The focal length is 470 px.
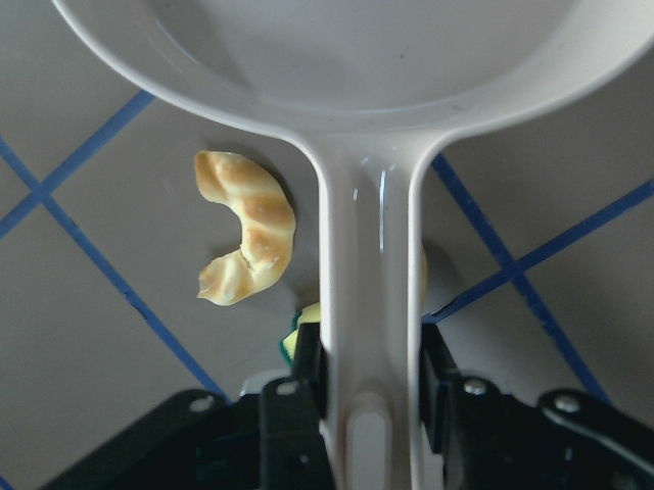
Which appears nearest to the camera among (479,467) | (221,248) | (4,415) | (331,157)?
(479,467)

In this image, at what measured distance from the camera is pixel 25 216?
331 mm

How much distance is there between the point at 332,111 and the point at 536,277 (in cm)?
20.5

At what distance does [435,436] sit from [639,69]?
271 mm

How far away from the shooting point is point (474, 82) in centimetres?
17.3

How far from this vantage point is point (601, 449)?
0.307ft

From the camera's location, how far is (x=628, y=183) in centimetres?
29.5

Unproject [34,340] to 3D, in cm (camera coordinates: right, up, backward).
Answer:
(-22.5, -7.3, -35.7)

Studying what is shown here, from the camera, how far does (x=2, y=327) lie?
361mm

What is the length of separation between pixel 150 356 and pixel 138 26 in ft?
0.83

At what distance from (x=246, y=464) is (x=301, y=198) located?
0.22 m

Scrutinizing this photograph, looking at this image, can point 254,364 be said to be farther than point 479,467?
Yes

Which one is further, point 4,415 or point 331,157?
point 4,415

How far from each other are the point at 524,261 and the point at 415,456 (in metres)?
0.21

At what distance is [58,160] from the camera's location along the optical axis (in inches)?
12.55

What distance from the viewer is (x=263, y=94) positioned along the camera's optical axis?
0.590ft

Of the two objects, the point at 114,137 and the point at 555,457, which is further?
the point at 114,137

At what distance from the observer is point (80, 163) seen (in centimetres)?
31.7

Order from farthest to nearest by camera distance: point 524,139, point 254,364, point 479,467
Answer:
point 254,364, point 524,139, point 479,467

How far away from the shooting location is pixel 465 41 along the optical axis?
173mm

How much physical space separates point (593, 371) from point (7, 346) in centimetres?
43.2

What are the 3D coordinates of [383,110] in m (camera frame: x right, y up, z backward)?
(0.020, 0.050, -0.177)

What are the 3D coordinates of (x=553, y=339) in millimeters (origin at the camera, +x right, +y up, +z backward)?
(151, -65, -320)
